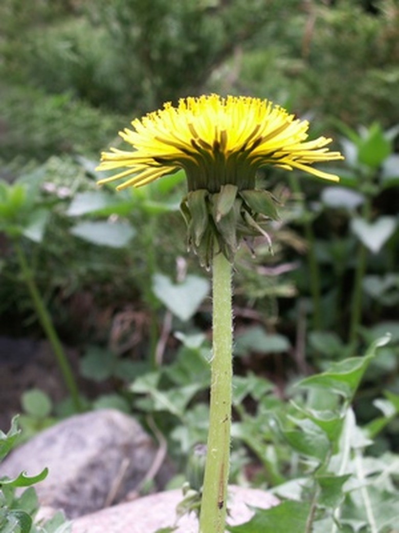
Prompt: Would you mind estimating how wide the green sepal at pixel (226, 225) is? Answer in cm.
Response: 0.4

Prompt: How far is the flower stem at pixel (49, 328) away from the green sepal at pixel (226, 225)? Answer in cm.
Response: 17.8

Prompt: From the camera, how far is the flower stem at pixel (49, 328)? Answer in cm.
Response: 37.2

